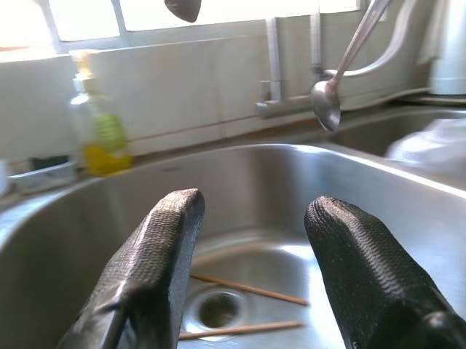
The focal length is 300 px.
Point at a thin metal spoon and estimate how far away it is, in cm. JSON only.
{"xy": [324, 92], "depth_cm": 48.9}
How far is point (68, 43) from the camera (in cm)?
51.6
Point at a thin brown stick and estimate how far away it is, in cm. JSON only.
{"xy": [255, 290], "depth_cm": 46.0}
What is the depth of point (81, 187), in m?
0.429
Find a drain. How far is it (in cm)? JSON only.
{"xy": [219, 309], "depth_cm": 44.4}
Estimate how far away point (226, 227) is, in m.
0.548
